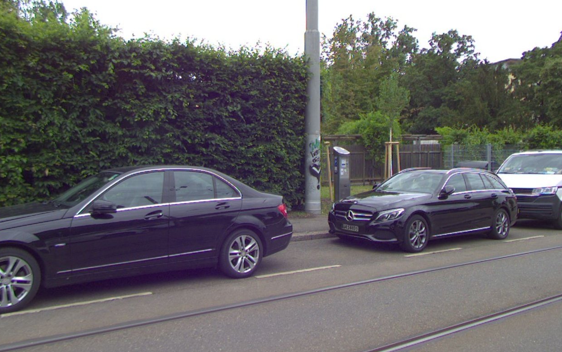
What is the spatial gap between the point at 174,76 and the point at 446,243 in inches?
267

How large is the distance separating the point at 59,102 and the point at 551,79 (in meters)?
28.0

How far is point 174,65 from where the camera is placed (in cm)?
932

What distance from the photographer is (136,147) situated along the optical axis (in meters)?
9.78

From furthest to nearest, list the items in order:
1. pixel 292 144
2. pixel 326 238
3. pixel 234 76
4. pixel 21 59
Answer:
pixel 292 144 → pixel 234 76 → pixel 326 238 → pixel 21 59

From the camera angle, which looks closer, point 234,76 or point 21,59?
point 21,59

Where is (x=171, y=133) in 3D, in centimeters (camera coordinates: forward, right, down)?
(929, -233, -86)

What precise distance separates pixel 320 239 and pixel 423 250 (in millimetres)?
1917

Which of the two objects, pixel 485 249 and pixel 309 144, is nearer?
pixel 485 249

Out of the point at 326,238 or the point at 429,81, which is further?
the point at 429,81

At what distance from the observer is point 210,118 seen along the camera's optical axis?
10.4 metres

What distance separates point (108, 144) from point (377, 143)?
15674 millimetres

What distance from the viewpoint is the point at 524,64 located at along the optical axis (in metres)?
43.9

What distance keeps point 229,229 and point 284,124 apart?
5799mm

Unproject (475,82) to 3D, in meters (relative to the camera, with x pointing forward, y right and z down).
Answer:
(41.22, 17.34, -8.05)

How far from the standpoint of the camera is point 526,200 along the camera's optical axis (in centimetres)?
1148

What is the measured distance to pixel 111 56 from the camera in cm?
846

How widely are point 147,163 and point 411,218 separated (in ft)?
17.1

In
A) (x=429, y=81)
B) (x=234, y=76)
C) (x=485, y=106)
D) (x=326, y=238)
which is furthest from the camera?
(x=429, y=81)

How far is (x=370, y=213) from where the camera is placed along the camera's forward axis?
811 centimetres

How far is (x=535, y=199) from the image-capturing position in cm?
1138

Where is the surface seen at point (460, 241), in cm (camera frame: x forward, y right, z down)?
(897, 343, 120)

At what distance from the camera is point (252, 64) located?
10.7 meters
